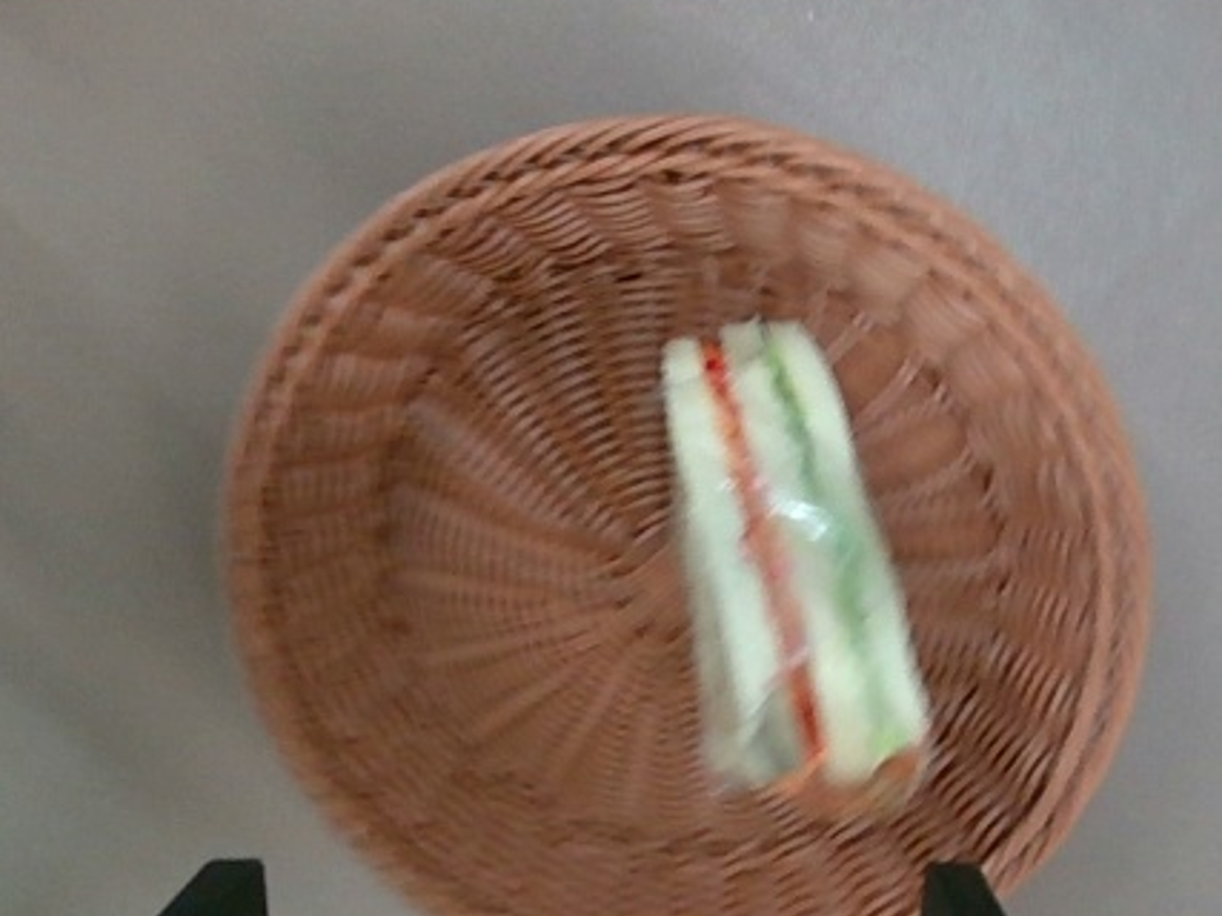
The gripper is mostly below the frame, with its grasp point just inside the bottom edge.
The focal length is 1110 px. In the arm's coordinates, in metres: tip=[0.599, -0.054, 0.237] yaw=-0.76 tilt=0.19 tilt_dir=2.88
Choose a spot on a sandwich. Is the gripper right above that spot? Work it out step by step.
Sandwich: at (791, 551)
Spot straight below the gripper: (727, 582)
Error right in the image ≈ 0.016 m
Error up in the image ≈ 0.007 m
Image right, in the arm's axes = (cos(yaw), sin(yaw)) = (cos(-0.76), sin(-0.76)) = (0.725, -0.689)
Image up, in the arm's axes = (-sin(yaw), cos(yaw)) = (0.689, 0.725)
Move = error right · image right + error up · image up = 0.016 · (0.725, -0.689) + 0.007 · (0.689, 0.725) = (0.016, -0.006) m
Goal = tip + move = (0.599, -0.054) + (0.016, -0.006) = (0.615, -0.060) m
Distance to move = √(0.016² + (-0.006)²) = 0.017 m
Lined up (within 0.02 m)? 0.017 < 0.02, so yes
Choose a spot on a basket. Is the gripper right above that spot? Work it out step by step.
Basket: at (396, 539)
Spot straight below the gripper: (727, 582)
Error right in the image ≈ -0.130 m
Error up in the image ≈ -0.014 m (as if seen from straight overhead; perspective puts the point's pixel above the landing spot)
Image right, in the arm's axes = (cos(yaw), sin(yaw)) = (cos(-0.76), sin(-0.76)) = (0.725, -0.689)
Image up, in the arm's axes = (-sin(yaw), cos(yaw)) = (0.689, 0.725)
Move = error right · image right + error up · image up = -0.130 · (0.725, -0.689) + (-0.014) · (0.689, 0.725) = (-0.104, 0.079) m
Goal = tip + move = (0.599, -0.054) + (-0.104, 0.079) = (0.495, 0.025) m
Distance to move = √((-0.104)² + 0.079²) = 0.131 m
Lined up (within 0.02 m)? 0.131 ≥ 0.02, so no
